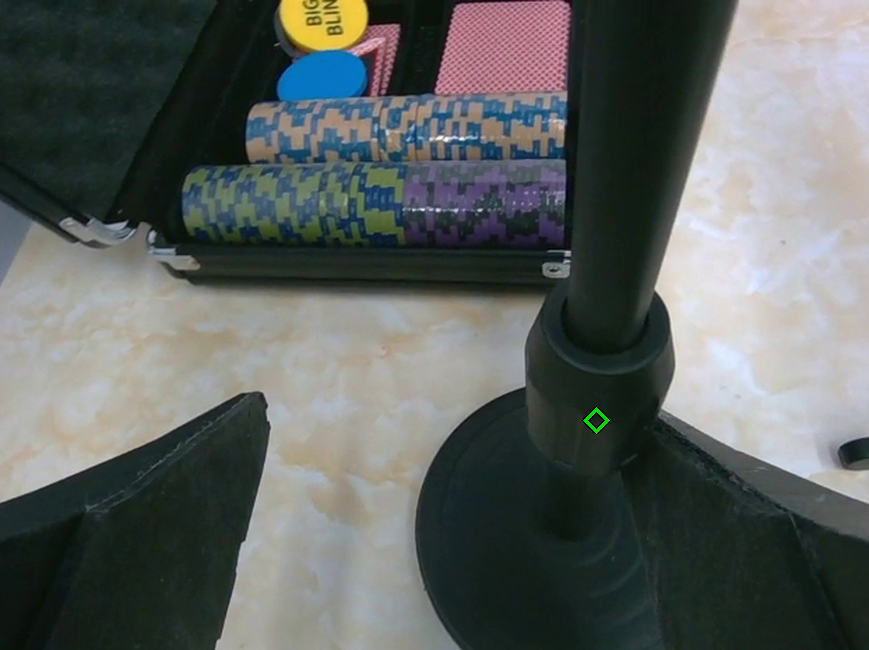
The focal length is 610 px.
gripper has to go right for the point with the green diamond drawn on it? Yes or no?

yes

